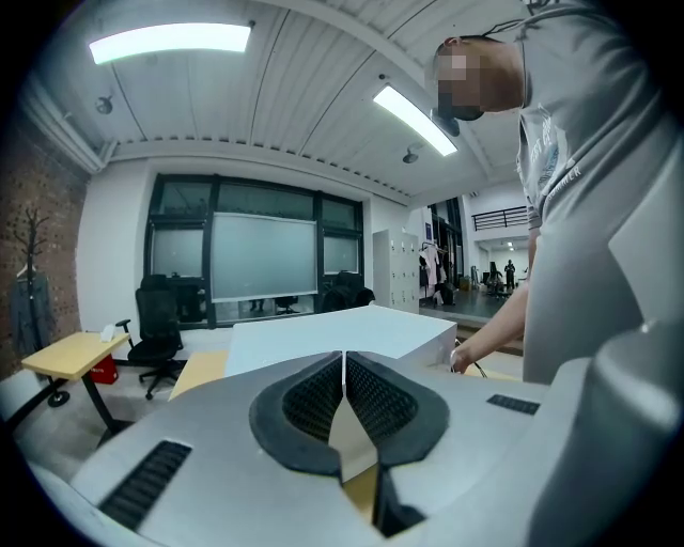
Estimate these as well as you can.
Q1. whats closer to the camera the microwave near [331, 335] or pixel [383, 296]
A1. microwave near [331, 335]

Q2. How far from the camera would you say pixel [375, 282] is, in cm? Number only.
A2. 297.6

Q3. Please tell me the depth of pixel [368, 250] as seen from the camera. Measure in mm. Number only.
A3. 3162

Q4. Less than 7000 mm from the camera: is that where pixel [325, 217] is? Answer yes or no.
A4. Yes.

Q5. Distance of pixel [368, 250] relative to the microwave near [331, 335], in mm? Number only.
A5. 2953

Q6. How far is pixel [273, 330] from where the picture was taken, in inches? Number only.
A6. 12.9

